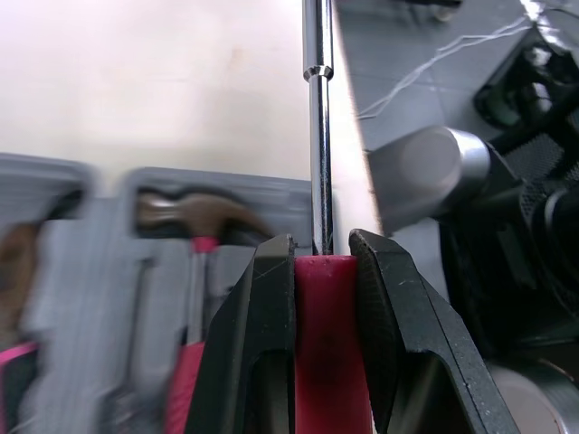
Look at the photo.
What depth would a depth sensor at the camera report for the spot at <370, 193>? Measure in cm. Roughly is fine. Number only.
24

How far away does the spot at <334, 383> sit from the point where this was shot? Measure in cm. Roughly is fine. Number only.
8

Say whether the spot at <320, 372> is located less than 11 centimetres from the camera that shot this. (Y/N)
Y.

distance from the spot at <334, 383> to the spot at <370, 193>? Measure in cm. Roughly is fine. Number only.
18

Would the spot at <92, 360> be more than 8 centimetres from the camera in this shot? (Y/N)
Y.

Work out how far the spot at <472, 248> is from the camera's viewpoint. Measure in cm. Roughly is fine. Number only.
33

